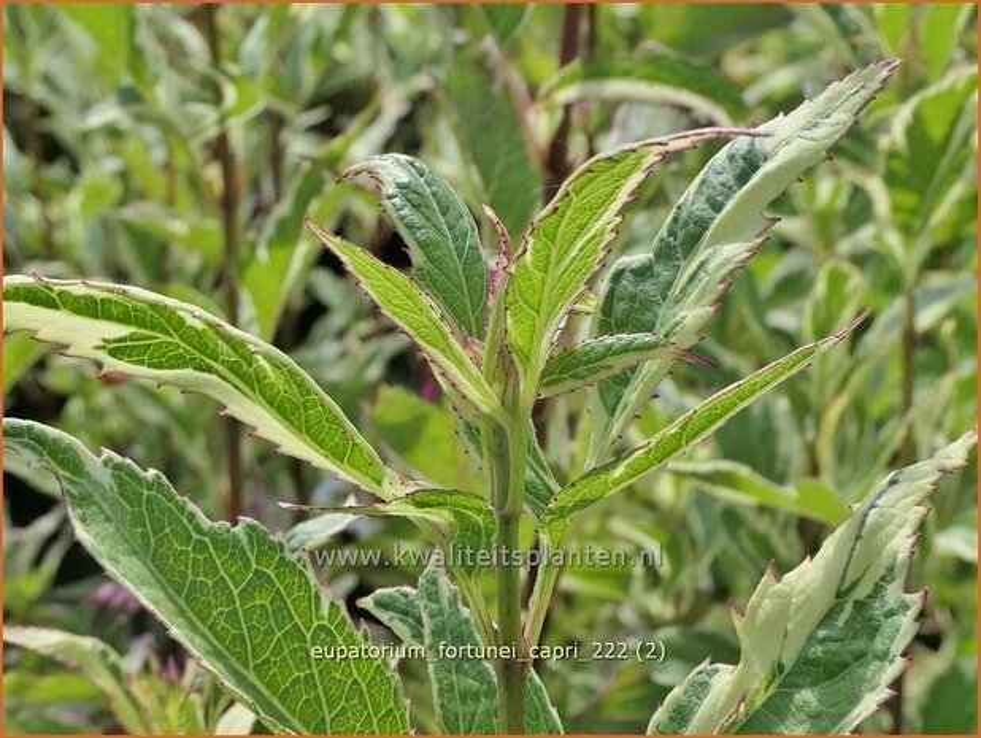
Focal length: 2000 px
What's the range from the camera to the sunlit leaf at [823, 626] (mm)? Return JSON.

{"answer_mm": 289}

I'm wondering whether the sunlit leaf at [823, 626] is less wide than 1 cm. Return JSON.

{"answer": false}

